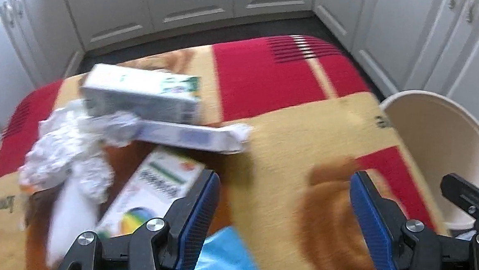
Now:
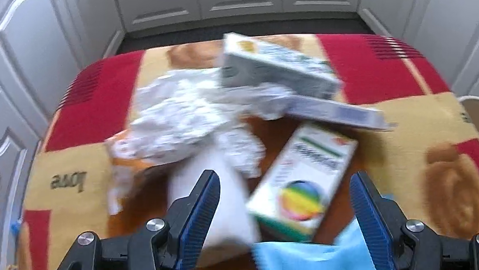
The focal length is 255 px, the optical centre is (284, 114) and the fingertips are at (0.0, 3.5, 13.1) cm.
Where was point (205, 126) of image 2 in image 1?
[66, 157]
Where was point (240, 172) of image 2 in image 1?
[89, 199]
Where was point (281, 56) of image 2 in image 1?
[139, 81]
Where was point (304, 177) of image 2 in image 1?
[143, 204]
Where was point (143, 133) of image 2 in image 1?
[33, 164]
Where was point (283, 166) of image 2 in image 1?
[128, 192]
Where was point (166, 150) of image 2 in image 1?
[44, 177]
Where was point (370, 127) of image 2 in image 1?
[214, 150]
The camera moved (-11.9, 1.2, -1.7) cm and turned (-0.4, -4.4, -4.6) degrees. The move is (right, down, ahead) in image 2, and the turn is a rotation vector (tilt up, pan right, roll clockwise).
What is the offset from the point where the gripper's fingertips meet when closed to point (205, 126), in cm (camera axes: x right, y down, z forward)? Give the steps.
In image 1: (66, 157)
Lens distortion: too large to triangulate
Depth by eye: about 19.0 cm
Right of the camera: about -6.1 cm
Down from the camera: about 0.9 cm
From the fingertips = (right, down, depth) - fingertips = (-6.1, 0.9, 19.0) - (0.0, 3.5, 13.1) = (-6.1, -2.6, 5.9) cm
Between the fingers? no
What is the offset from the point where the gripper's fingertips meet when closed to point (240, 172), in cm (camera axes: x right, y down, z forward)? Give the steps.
In image 1: (89, 199)
Lens distortion: too large to triangulate
Depth by eye: about 18.4 cm
Right of the camera: about -3.3 cm
Down from the camera: about 4.3 cm
From the fingertips = (right, down, depth) - fingertips = (-3.3, 4.3, 18.4) - (0.0, 3.5, 13.1) = (-3.3, 0.8, 5.3) cm
Between the fingers? no
